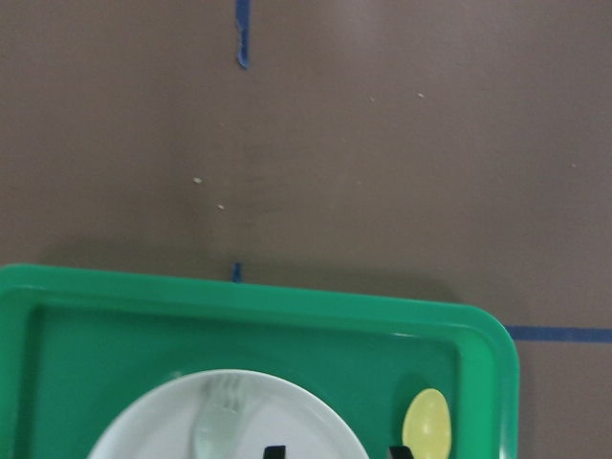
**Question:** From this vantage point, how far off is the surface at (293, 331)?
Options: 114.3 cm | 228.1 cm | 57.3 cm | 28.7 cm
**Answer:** 28.7 cm

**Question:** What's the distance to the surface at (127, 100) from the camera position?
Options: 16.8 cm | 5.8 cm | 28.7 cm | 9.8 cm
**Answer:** 28.7 cm

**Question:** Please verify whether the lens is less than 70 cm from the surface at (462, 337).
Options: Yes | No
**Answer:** Yes

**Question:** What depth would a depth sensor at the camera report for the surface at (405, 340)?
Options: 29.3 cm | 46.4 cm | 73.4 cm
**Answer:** 29.3 cm

